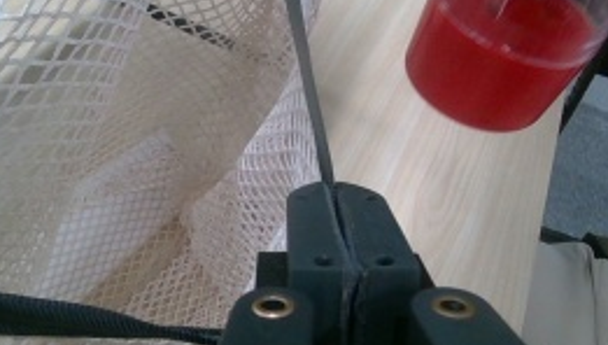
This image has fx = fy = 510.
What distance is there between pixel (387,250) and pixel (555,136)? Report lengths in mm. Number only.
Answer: 394
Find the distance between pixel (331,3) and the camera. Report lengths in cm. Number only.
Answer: 49.0
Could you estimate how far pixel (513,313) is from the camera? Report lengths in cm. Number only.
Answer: 31.3
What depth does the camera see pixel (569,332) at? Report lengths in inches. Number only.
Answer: 14.9
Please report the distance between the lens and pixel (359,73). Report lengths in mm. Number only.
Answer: 431
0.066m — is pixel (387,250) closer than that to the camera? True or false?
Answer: false
